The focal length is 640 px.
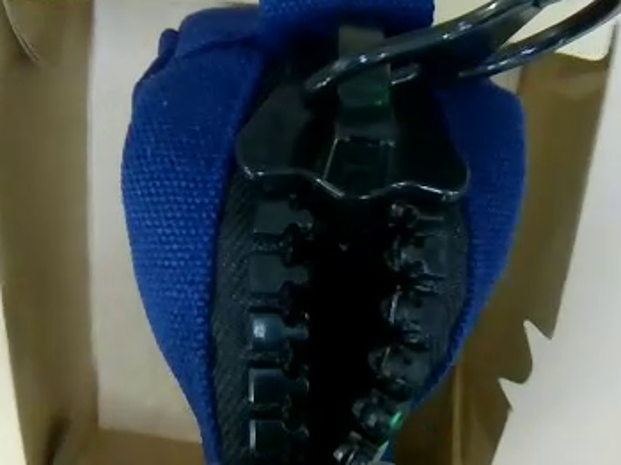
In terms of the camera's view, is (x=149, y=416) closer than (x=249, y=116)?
No

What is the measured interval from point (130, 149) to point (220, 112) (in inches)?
0.62

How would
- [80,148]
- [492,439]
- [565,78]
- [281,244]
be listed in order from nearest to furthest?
1. [281,244]
2. [565,78]
3. [492,439]
4. [80,148]

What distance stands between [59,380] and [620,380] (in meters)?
0.28

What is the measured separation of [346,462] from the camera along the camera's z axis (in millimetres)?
91

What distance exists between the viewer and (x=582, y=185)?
0.18 m

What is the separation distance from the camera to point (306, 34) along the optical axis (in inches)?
3.96

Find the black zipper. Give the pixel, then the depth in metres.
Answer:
(334, 332), 0.093 metres

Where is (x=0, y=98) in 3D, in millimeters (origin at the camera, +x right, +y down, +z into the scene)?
(-97, -43, 184)

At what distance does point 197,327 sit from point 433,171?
42 millimetres

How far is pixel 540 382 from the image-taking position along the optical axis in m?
0.31

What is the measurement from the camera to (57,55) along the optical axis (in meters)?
0.22

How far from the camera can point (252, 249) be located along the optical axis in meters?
0.09

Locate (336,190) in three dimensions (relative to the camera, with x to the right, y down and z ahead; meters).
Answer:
(0.004, -0.006, 0.088)

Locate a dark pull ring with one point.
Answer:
[538, 9]

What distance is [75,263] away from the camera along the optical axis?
0.27 meters

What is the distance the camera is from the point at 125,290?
0.971 feet

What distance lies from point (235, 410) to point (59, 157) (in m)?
0.19

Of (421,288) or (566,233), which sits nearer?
(421,288)
